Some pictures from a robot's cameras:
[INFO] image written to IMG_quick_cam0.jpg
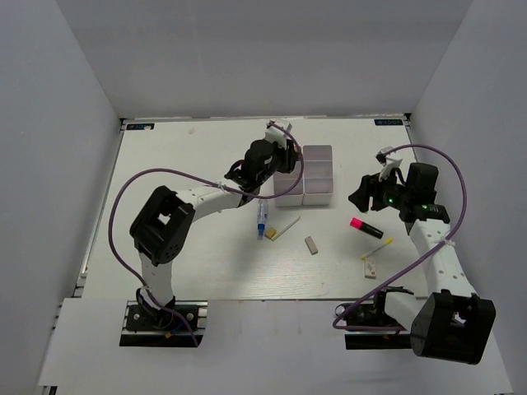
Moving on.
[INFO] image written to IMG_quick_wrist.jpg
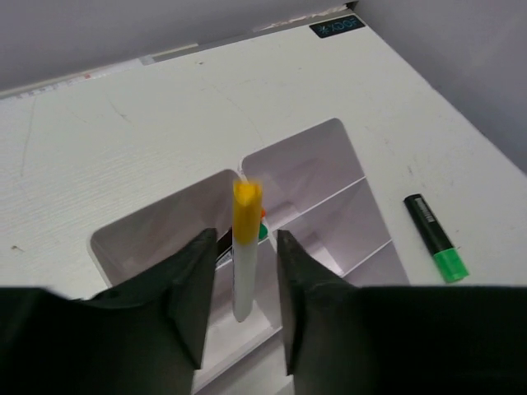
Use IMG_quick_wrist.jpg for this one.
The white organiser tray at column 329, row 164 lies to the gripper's right.
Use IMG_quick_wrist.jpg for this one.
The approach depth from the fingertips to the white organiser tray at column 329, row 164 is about 118 millimeters.
